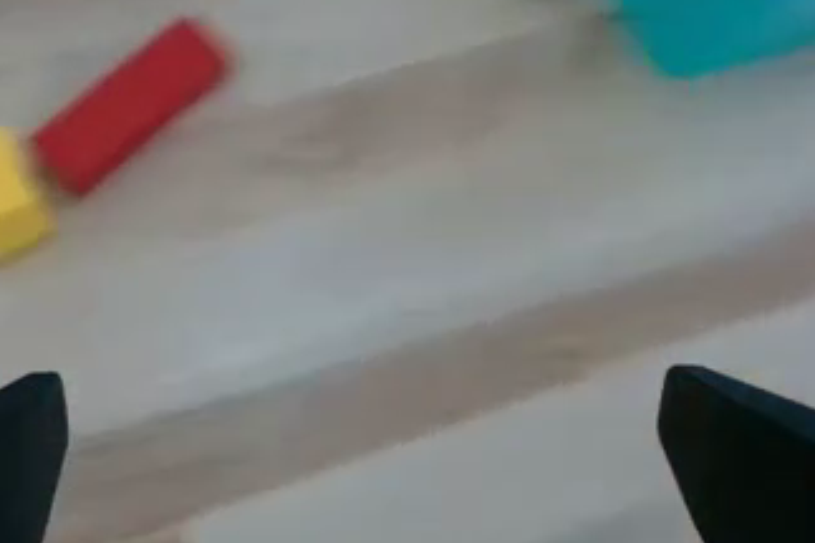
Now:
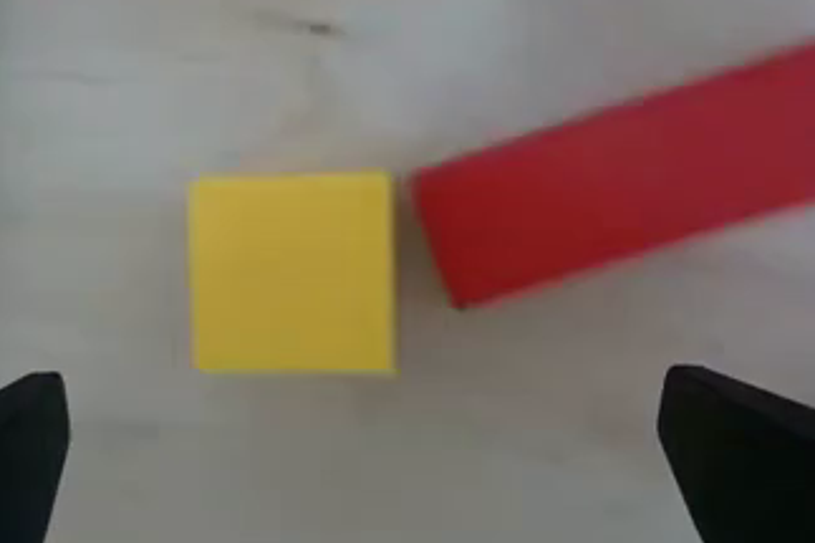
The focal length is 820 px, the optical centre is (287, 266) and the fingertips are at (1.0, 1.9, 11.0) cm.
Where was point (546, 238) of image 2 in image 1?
[97, 141]
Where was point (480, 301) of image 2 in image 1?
[88, 191]
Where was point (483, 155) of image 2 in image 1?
[55, 119]
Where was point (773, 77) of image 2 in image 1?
[154, 50]
